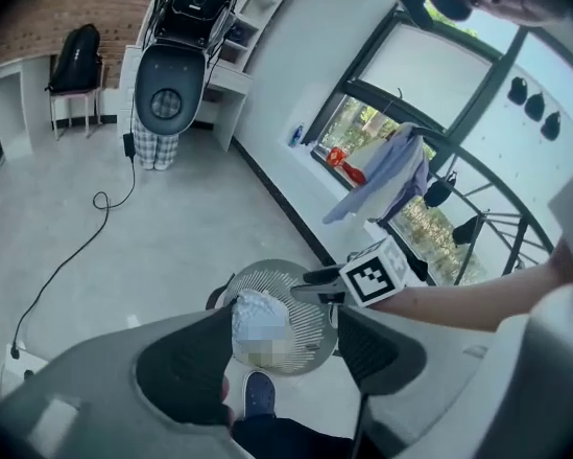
Question: If you stretched a string from the surface at <378, 260> straight to the surface at <289, 111>, how long would it be in cm? Leave out the unit.
Answer: 129.8

Question: I need to know which is nearer the camera, the surface at <190, 259> or the surface at <376, 122>.
Answer: surface at <190, 259>

Question: How far is the surface at <376, 122> located from the surface at <190, 157> in cm? Leave out the unit.
Answer: 150.0

Question: Which one is less deep in the scene, the surface at <190, 157> or the surface at <232, 162>?
Answer: surface at <190, 157>

Question: Depth comparison between the surface at <369, 336> and the surface at <289, 111>: which is farther?
Answer: surface at <289, 111>

